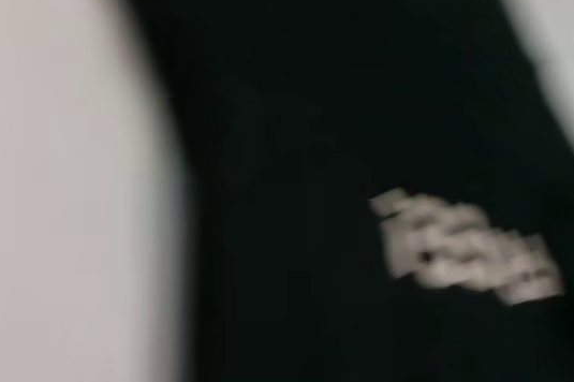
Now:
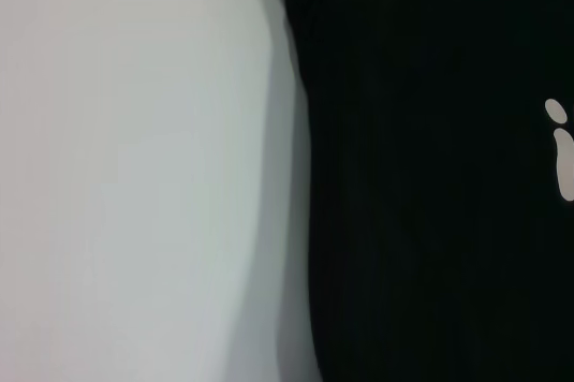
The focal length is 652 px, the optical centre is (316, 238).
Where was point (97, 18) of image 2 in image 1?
[47, 64]
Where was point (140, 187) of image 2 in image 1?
[78, 212]
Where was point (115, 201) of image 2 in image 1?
[55, 222]
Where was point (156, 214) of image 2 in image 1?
[91, 237]
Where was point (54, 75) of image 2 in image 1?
[7, 109]
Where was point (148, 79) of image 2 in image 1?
[90, 121]
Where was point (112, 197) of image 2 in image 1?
[52, 219]
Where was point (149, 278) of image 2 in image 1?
[83, 293]
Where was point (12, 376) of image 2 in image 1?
out of view
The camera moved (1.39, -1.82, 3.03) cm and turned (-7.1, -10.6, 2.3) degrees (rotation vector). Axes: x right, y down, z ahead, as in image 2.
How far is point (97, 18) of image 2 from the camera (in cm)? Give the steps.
Same point in image 1: (47, 64)
Lens distortion: small
Without the rotation = (47, 64) rotated by (7.1, 10.6, -2.3) degrees = (164, -5)
Shift in x = 164 - 97 = 67 px
Pixels from centre = 164 - 316 = -152 px
Depth = (focal length * move right - pixels from centre * move ahead) / shift = (652 * 1.39 - (-152) * 3.03) / 67 = (906.28 - (-460.56)) / 67 = 1366.84 / 67 = 20.4 cm
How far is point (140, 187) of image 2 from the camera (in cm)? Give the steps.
Same point in image 1: (78, 212)
Lens distortion: small
Without the rotation = (78, 212) rotated by (7.1, 10.6, -2.3) degrees = (203, 140)
Shift in x = 203 - 140 = 63 px
Pixels from centre = 203 - 316 = -113 px
Depth = (focal length * move right - pixels from centre * move ahead) / shift = (652 * 1.39 - (-113) * 3.03) / 63 = (906.28 - (-342.39)) / 63 = 1248.67 / 63 = 19.8 cm
